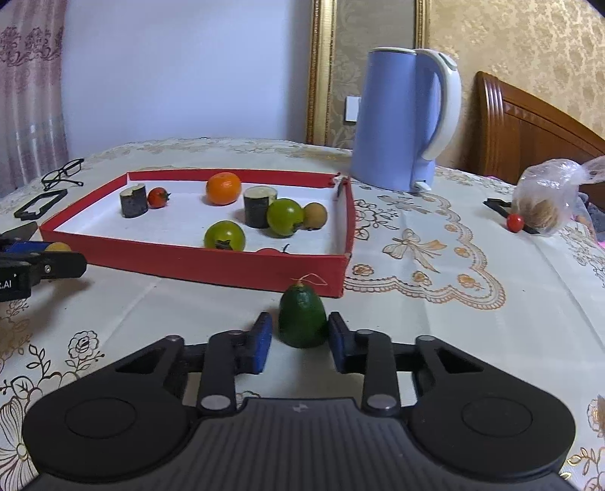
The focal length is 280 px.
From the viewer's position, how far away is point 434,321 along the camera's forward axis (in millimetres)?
180

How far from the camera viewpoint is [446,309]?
0.625 ft

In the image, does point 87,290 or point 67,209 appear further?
point 67,209

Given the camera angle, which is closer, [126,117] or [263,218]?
[263,218]

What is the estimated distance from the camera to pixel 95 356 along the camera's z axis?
0.447ft

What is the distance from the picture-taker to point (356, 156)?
454 mm

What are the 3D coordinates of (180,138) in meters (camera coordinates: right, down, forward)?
(-0.489, -0.469, 1.020)

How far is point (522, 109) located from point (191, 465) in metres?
1.299

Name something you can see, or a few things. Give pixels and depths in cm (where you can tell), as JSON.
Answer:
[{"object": "dark green fruit", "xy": [303, 320], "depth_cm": 13.6}, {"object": "plastic bag", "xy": [548, 196]}, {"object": "blue kettle", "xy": [401, 120], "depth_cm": 37.0}, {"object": "loose cherry tomato", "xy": [515, 222], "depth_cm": 31.4}, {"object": "red tray", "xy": [189, 260], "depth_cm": 19.1}]

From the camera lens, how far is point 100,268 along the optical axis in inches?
8.35

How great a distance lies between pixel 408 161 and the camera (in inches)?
15.54

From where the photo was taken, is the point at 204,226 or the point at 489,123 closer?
the point at 204,226

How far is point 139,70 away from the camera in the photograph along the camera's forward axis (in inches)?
33.97

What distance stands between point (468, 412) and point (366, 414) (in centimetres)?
2.3

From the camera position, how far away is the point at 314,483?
3.5 centimetres

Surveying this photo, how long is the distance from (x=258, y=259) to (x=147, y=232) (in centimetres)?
16.2

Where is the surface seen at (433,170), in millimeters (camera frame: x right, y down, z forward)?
(220, -135, 415)

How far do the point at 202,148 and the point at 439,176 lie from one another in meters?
0.542
